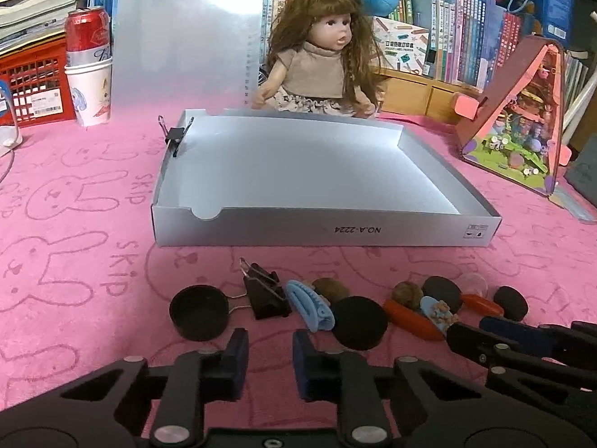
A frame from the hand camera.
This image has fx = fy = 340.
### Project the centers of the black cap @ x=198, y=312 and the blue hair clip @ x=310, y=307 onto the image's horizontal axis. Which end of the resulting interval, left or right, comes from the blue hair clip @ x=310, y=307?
Right.

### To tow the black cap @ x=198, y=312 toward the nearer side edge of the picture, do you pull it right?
No.

